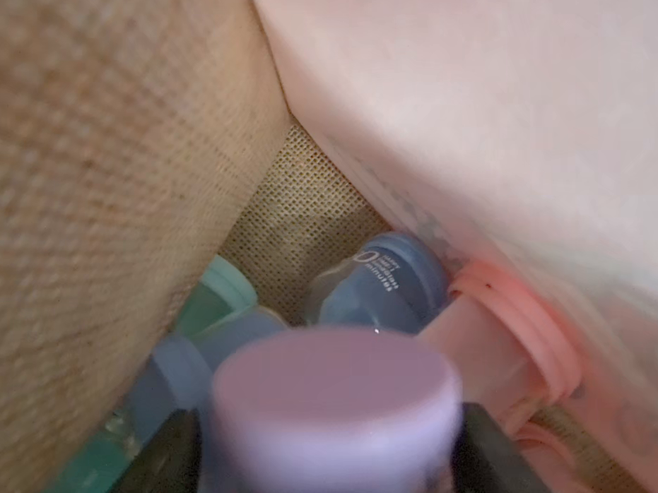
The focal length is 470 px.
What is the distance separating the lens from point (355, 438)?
0.239ft

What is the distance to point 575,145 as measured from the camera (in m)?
0.07

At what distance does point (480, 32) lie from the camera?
0.210ft

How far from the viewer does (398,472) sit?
0.07 metres

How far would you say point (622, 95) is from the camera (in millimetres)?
59

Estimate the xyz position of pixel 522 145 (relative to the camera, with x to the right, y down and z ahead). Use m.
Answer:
(0.031, -0.015, 0.074)

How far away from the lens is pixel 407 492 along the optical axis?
7.8 cm

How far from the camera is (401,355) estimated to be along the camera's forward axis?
88 mm

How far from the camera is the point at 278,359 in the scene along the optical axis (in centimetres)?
9.0

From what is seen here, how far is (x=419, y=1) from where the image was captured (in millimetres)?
66
